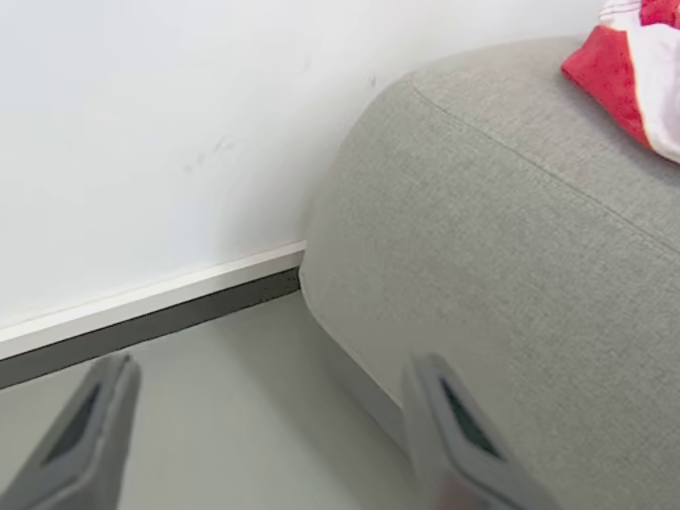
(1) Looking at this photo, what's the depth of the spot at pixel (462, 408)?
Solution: roughly 9.2 cm
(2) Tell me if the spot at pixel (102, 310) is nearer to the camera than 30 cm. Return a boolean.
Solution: false
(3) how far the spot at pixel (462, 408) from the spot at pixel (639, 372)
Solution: roughly 32.7 cm
